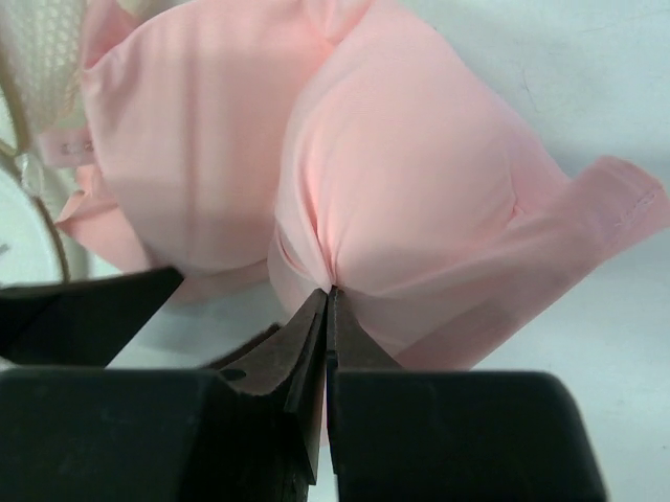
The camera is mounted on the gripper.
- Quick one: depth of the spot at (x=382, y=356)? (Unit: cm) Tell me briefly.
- The spot at (x=382, y=356) lies at roughly 8.6 cm from the camera.
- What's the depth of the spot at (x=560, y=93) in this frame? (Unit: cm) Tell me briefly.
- In camera coordinates, the spot at (x=560, y=93) has a depth of 20.2 cm.
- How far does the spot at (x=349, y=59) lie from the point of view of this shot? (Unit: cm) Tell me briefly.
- Measured from the camera, the spot at (x=349, y=59) is 17.7 cm away.
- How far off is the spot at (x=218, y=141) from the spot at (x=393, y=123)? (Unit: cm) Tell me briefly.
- Taking depth into account, the spot at (x=393, y=123) and the spot at (x=218, y=141) are 8.4 cm apart.
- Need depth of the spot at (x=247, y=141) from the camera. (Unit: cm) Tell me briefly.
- The spot at (x=247, y=141) has a depth from the camera of 19.8 cm.
